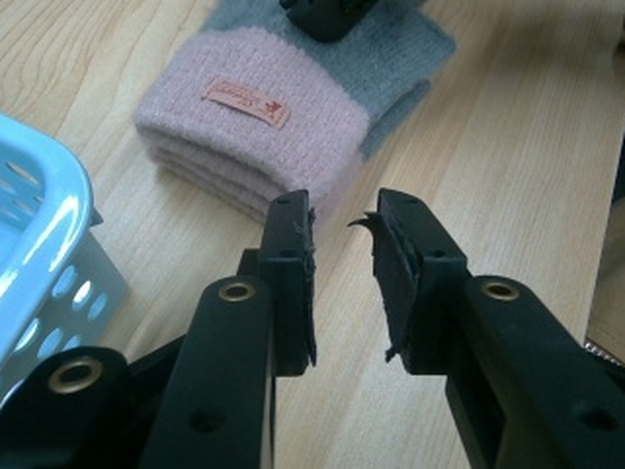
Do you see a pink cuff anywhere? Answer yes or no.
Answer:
Yes
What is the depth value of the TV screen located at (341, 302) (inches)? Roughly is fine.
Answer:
This image doesn't seem to have a TV screen in it.
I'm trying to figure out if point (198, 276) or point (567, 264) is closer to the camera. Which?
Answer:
Point (198, 276)
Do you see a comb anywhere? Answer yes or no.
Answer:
No
